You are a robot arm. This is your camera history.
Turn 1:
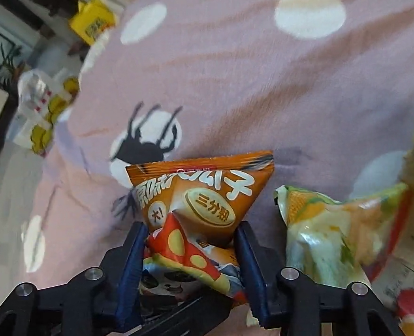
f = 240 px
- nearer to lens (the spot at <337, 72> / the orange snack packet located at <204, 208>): The orange snack packet located at <204, 208>
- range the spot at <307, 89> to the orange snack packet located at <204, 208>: 4.5in
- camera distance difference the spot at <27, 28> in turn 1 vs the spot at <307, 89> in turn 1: 50.0in
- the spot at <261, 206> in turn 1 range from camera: 5.8in
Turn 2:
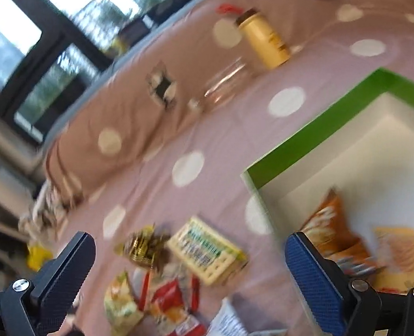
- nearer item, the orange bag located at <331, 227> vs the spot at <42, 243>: The orange bag located at <331, 227>
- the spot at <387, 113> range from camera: 9.1in
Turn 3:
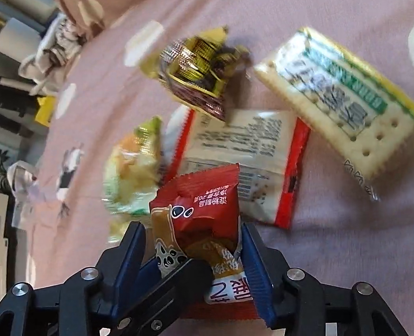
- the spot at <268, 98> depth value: 6.0in
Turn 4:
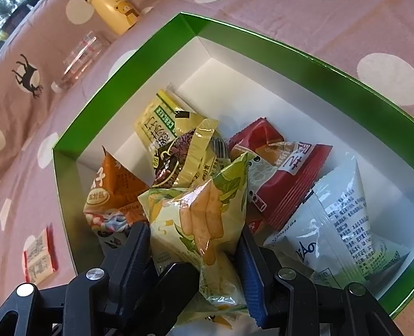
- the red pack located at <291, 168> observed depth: 5.8in
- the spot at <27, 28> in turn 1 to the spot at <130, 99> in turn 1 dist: 87.4in
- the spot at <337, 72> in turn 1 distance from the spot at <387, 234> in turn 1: 4.6in
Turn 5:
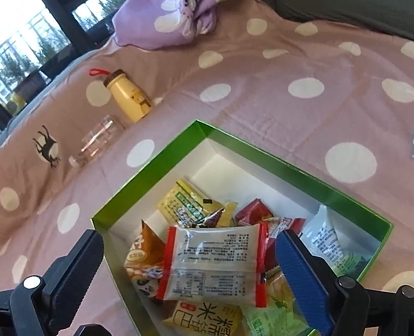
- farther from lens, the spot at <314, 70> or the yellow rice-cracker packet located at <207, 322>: The spot at <314, 70>
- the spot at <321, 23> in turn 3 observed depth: 5.7in
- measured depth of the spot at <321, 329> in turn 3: 2.0in
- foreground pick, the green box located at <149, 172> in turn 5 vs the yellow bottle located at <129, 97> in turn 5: The green box
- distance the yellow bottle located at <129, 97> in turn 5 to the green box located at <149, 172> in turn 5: 12.2in
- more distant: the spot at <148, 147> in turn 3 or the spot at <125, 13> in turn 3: The spot at <125, 13> in turn 3
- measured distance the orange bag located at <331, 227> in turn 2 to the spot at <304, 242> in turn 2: 3.6in
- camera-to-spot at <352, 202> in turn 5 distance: 6.4in
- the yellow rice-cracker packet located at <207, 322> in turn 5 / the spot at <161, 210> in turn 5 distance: 6.7in
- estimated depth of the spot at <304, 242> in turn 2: 3.7in
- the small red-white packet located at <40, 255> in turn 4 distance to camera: 10.3in
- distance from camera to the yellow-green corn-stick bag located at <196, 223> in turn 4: 3.7in
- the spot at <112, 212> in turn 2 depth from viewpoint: 18.9in
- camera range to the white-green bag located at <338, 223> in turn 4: 4.1in
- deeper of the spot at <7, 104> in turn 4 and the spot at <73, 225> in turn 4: The spot at <7, 104> in turn 4
